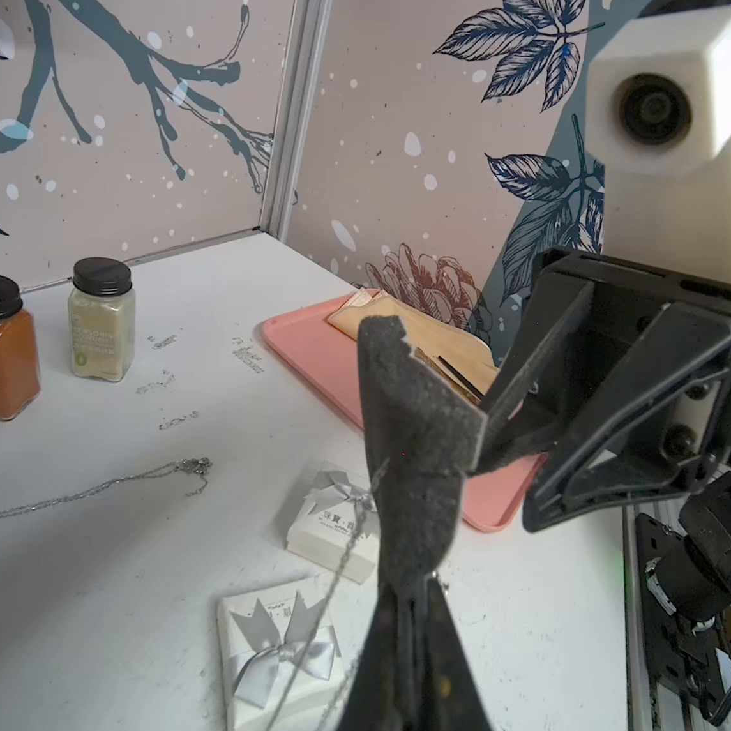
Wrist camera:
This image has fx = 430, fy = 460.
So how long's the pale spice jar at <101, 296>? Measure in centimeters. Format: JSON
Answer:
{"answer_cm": 11.0}
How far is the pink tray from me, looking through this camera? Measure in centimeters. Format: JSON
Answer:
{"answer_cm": 58.1}
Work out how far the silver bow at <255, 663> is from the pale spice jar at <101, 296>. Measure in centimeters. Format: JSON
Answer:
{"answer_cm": 30.3}
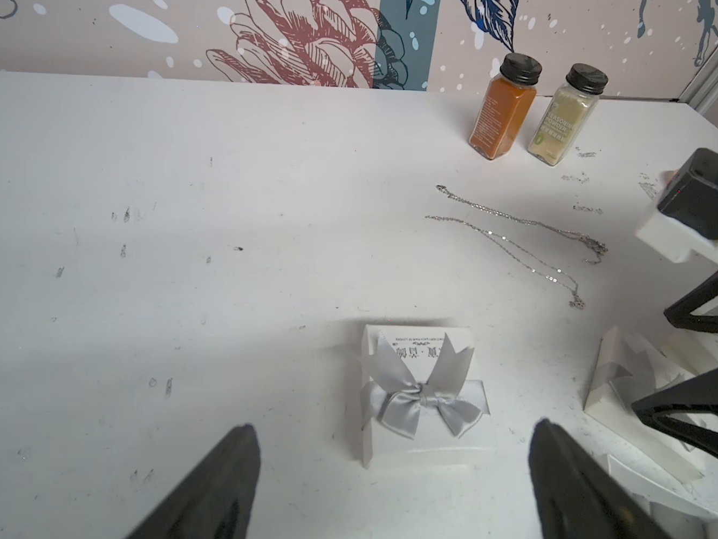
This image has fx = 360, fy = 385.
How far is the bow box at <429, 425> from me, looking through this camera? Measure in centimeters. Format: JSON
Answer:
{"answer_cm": 20.7}
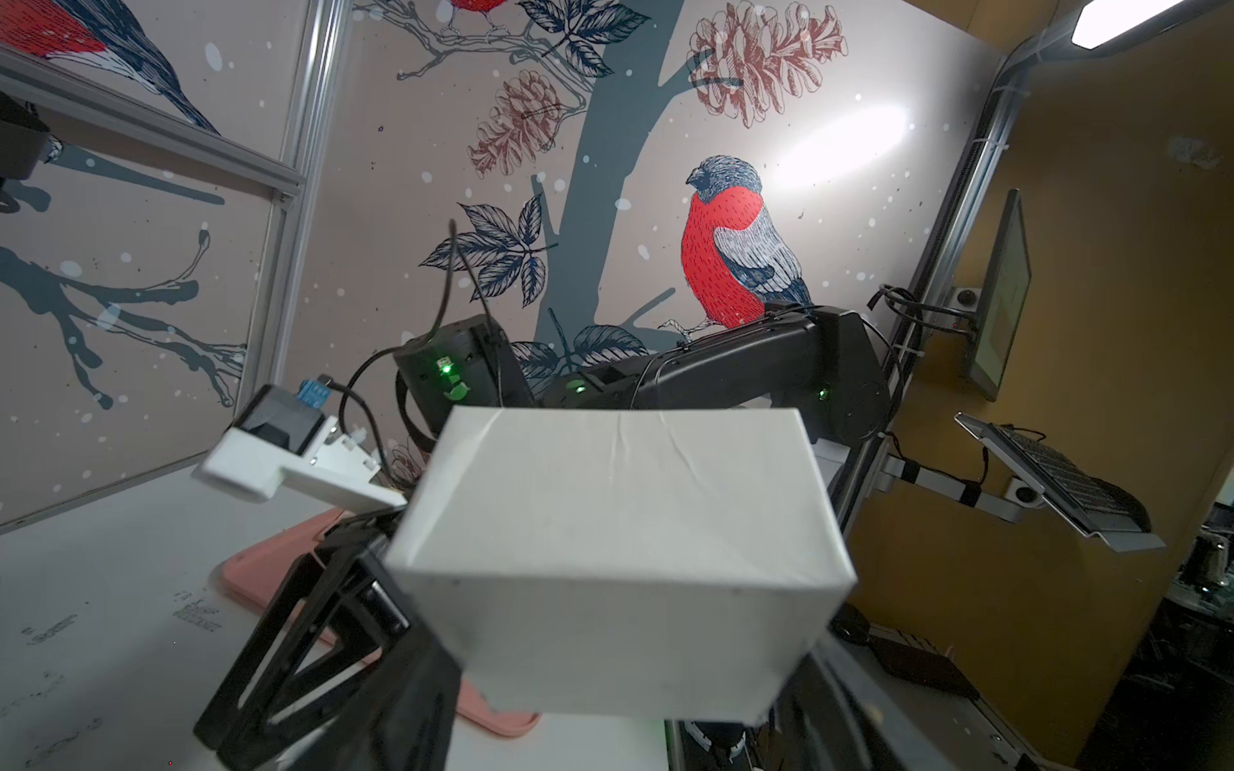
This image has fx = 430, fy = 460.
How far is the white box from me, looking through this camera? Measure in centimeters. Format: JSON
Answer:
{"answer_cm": 6.6}
